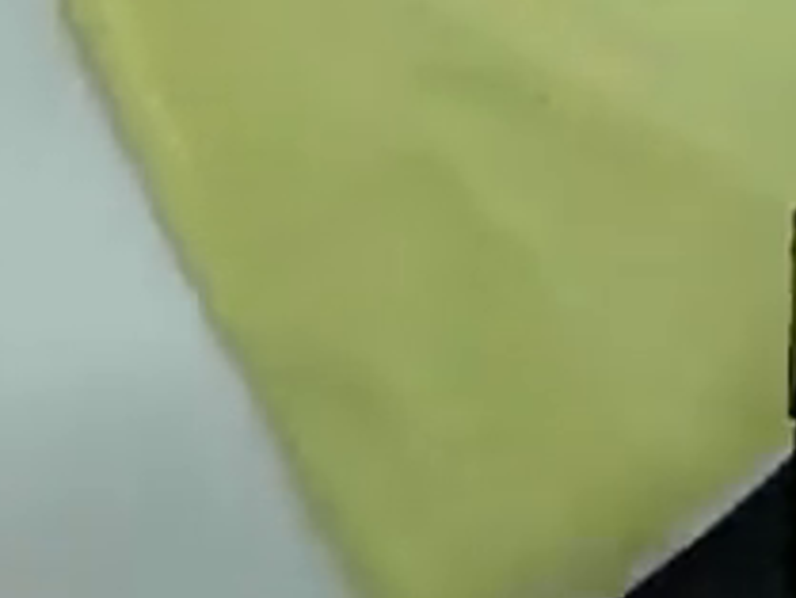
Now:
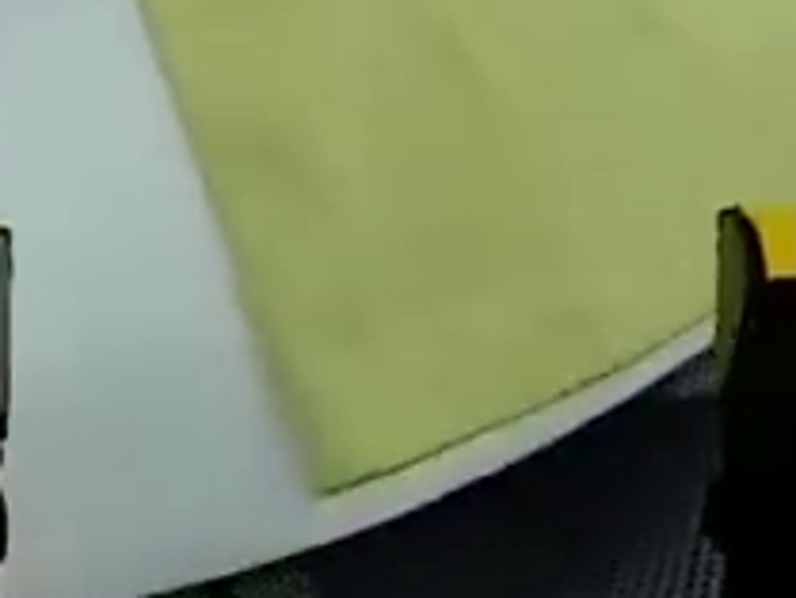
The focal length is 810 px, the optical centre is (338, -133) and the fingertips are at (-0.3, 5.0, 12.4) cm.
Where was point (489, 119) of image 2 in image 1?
[537, 302]
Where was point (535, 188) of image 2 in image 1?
[588, 356]
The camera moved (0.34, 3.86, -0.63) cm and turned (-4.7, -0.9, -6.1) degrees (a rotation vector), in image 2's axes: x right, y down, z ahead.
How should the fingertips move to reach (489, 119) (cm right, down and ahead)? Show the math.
Match in image 1: (537, 302)
Lens distortion: too large to triangulate
Depth by eye: about 19.6 cm
Right of the camera: about 3.8 cm
Down from the camera: about 6.4 cm
From the fingertips = (right, down, depth) - fingertips = (3.8, 6.4, 19.6) - (-0.3, 5.0, 12.4) = (4.1, 1.4, 7.2) cm
Between the fingers? no
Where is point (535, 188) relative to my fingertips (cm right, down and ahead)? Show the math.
Match in image 1: (588, 356)
Lens distortion: too large to triangulate
Depth by eye: about 18.6 cm
Right of the camera: about 4.9 cm
Down from the camera: about 8.0 cm
From the fingertips = (right, down, depth) - fingertips = (4.9, 8.0, 18.6) - (-0.3, 5.0, 12.4) = (5.2, 3.0, 6.2) cm
Between the fingers? no
